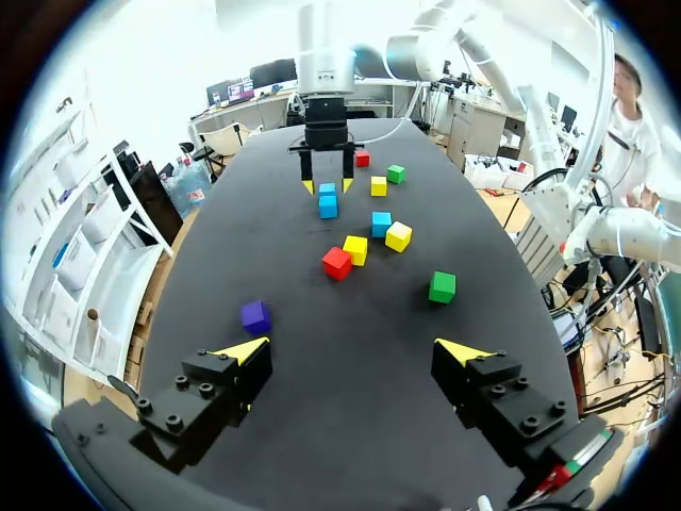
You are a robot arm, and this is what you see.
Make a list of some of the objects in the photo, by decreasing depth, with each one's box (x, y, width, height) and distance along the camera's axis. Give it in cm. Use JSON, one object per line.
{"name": "computer monitor", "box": [228, 78, 26, 26], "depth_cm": 188.8}
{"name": "white office chair", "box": [200, 122, 62, 34], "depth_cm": 156.2}
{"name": "red cube", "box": [355, 151, 15, 16], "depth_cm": 51.0}
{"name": "green cube", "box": [387, 165, 18, 19], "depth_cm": 45.5}
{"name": "yellow cube", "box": [371, 177, 16, 20], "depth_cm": 42.3}
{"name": "blue cube", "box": [318, 183, 18, 14], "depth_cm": 41.4}
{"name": "blue cube", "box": [319, 195, 19, 24], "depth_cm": 38.5}
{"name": "blue cube", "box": [371, 212, 22, 25], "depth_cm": 35.2}
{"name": "yellow cube", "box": [385, 221, 27, 31], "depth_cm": 32.9}
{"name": "yellow cube", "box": [343, 235, 25, 31], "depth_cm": 32.1}
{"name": "red cube", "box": [322, 247, 30, 34], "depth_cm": 30.2}
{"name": "green cube", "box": [429, 271, 26, 32], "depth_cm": 27.4}
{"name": "purple cube", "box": [242, 300, 29, 35], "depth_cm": 25.2}

